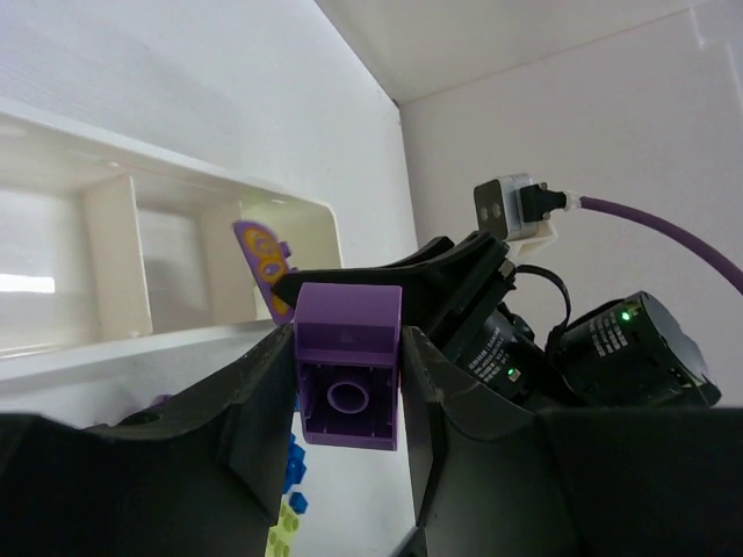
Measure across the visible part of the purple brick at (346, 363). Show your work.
Actual span ≈ 5.3 cm
Edge pixels: (344, 446), (349, 284)
Span in pixels = √((349 - 344)² + (446 - 284)²) = 162 px
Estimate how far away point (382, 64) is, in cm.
77.4
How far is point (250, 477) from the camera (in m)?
0.08
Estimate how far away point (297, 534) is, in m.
0.37
